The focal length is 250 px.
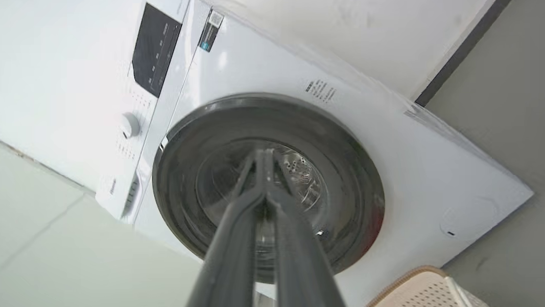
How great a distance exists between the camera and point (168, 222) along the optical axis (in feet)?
1.915

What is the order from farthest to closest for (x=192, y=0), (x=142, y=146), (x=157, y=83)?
(x=142, y=146), (x=157, y=83), (x=192, y=0)

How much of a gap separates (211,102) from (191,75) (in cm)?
6.5

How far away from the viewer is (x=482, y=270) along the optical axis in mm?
549

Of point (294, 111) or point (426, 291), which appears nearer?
point (294, 111)

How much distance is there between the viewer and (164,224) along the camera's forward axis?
63.6cm

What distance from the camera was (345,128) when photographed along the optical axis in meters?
0.431

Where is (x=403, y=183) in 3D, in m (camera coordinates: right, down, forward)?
(0.260, 0.059, 0.513)

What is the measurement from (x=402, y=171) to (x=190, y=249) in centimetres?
52.2

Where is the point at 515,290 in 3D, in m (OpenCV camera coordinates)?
(0.459, 0.260, 0.479)

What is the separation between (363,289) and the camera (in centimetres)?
68.3

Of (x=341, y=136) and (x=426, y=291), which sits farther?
(x=426, y=291)

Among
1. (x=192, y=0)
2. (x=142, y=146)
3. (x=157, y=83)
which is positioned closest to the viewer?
(x=192, y=0)

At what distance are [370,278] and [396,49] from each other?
0.729 m

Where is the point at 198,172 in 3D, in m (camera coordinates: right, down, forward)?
(-0.157, 0.039, 0.531)

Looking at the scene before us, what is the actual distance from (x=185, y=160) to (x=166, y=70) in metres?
0.176

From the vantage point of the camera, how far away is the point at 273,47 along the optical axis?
1.356 feet

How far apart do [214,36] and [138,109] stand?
0.772 ft

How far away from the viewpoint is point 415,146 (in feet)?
1.551

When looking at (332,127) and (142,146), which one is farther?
(142,146)

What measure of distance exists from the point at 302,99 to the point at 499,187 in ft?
1.402

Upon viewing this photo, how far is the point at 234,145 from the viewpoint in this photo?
1.637 feet

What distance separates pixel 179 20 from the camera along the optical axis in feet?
1.359
